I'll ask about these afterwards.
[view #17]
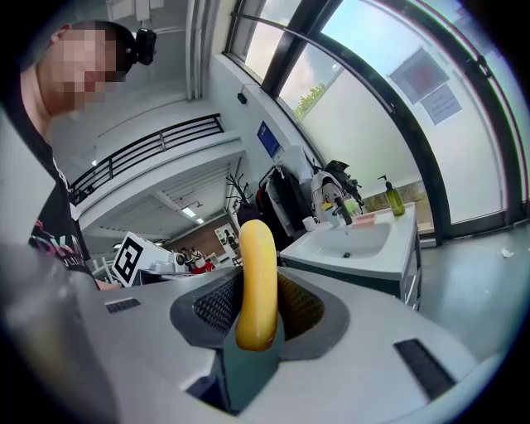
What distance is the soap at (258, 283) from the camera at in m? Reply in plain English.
From the viewpoint of this photo, the soap at (258, 283) is 0.08m away.
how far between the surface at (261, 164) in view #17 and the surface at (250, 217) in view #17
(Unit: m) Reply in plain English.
The actual distance between the surface at (261, 164) in view #17 and the surface at (250, 217) in view #17 is close to 1.11m.
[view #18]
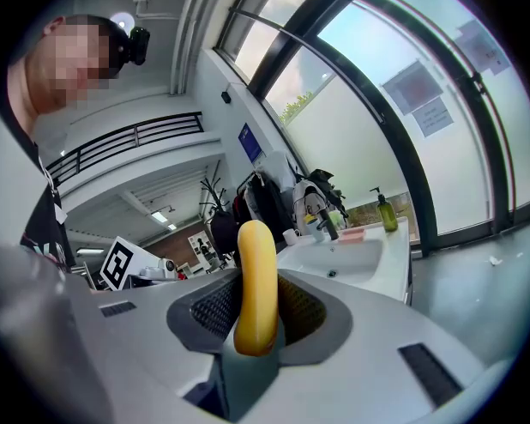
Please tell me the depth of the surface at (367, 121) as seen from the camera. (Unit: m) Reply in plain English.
In camera coordinates, the surface at (367, 121) has a depth of 0.80m.
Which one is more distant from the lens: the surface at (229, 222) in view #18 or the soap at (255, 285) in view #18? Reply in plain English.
Looking at the surface at (229, 222) in view #18 and the soap at (255, 285) in view #18, the one further back is the surface at (229, 222) in view #18.
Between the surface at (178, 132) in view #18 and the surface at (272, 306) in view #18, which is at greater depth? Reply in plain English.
Of the surface at (178, 132) in view #18 and the surface at (272, 306) in view #18, the one sitting further away is the surface at (178, 132) in view #18.
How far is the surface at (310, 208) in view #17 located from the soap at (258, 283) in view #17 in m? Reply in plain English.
The distance from the surface at (310, 208) in view #17 to the soap at (258, 283) in view #17 is 1.24m.
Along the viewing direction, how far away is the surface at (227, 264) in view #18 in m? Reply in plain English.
The surface at (227, 264) in view #18 is at a depth of 3.82m.
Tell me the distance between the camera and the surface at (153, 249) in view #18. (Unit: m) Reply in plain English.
The camera is separated from the surface at (153, 249) in view #18 by 3.89m.
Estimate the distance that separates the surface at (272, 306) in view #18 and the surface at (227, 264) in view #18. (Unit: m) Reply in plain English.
The 3D distance between the surface at (272, 306) in view #18 and the surface at (227, 264) in view #18 comes to 4.22m.
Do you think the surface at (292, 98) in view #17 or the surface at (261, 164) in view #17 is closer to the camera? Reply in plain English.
Between the surface at (261, 164) in view #17 and the surface at (292, 98) in view #17, the nearer to the camera turns out to be the surface at (292, 98) in view #17.
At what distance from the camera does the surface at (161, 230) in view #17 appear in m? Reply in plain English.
The camera depth at the surface at (161, 230) in view #17 is 4.20m.
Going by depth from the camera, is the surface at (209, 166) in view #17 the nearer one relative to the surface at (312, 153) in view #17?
No.
